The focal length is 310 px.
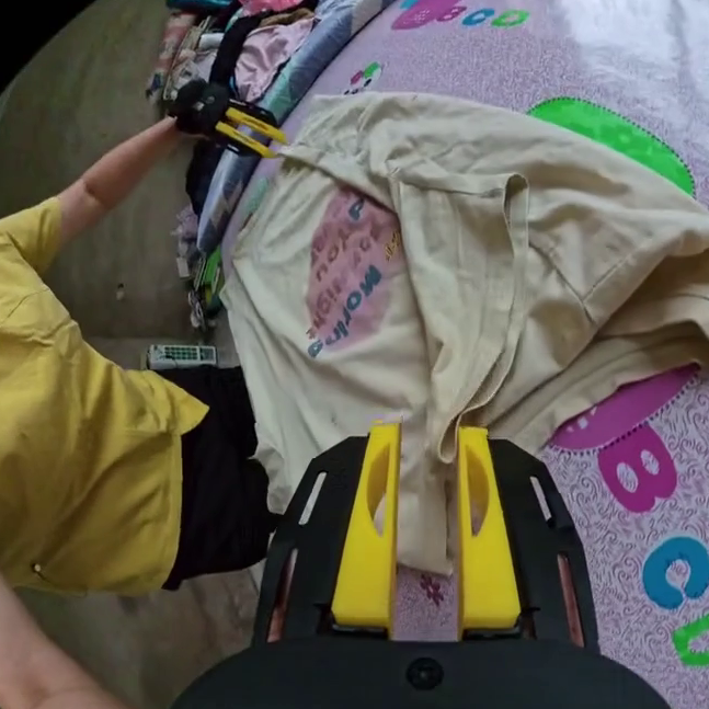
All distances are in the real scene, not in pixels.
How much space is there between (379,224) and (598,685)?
0.362 m

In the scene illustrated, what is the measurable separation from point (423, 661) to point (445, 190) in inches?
11.56

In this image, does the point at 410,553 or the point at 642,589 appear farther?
the point at 410,553

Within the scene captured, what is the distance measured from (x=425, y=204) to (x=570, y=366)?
18.8cm

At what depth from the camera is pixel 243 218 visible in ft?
2.377

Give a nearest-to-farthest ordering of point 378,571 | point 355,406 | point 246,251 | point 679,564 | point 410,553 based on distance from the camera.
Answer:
point 378,571, point 679,564, point 410,553, point 355,406, point 246,251

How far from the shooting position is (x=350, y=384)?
12.85 inches

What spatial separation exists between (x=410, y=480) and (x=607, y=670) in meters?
0.230

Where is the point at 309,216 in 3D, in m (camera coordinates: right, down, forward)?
(-0.069, -0.199, 0.439)

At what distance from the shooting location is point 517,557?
0.054 meters

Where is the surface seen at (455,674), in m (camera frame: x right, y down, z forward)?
(0.014, 0.051, 0.030)

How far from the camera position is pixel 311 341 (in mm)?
389

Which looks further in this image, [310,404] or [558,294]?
[310,404]

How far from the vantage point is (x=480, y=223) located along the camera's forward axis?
220 millimetres

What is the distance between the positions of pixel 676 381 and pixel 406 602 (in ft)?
1.042

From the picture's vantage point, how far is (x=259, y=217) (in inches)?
24.81

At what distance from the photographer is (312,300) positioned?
40.0 cm

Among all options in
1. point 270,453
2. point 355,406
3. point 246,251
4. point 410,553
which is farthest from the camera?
point 246,251

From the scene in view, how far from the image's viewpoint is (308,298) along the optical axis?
0.407 meters

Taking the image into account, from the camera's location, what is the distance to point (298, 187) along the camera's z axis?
1.579 feet

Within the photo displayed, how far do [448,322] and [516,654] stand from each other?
0.743 feet

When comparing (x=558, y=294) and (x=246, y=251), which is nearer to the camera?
(x=558, y=294)

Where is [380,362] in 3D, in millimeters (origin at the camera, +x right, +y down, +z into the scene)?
(24, 7, 295)
